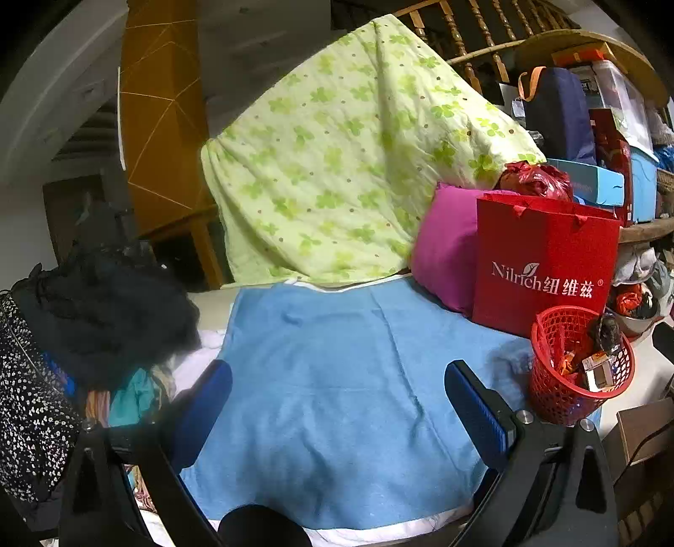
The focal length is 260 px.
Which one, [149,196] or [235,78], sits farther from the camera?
[235,78]

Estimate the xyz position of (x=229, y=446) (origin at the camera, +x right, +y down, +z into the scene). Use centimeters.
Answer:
(-21.1, 31.2, 40.7)

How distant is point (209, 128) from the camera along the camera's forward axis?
3.653 feet

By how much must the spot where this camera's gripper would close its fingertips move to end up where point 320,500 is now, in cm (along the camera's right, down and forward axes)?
(-2.5, 28.7, 16.4)

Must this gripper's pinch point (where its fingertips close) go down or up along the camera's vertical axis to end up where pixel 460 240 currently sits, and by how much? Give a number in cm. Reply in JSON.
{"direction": "up", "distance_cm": 16.5}

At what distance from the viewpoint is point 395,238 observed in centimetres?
111.9

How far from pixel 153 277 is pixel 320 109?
3.457 ft

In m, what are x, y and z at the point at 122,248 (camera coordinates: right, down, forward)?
(-0.962, -0.181, 0.852)

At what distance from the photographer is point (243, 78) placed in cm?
257.4

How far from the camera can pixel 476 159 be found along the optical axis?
0.687 metres

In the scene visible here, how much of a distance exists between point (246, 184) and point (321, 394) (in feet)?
3.313

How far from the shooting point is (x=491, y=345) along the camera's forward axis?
20.41 inches

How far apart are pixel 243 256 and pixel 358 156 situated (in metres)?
0.742

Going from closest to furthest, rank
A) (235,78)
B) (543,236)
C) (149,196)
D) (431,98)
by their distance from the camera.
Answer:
(543,236)
(431,98)
(149,196)
(235,78)

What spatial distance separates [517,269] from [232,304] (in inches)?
36.26

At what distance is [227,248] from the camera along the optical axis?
1.227 m

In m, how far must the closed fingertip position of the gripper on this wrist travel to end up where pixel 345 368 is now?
0.472

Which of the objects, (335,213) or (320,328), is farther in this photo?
(335,213)

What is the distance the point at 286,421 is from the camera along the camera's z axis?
0.459m

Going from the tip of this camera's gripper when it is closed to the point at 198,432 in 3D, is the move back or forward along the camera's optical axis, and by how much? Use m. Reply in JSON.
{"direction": "back", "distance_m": 0.056}

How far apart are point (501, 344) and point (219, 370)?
1.987 ft

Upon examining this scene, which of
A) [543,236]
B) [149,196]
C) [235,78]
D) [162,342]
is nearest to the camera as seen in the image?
[543,236]

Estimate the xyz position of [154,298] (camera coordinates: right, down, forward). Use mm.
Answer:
(-598, 32, 696)

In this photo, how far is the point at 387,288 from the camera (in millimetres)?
919

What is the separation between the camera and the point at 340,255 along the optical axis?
110.4cm

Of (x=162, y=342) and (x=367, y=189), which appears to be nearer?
(x=162, y=342)

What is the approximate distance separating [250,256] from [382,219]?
0.667 metres
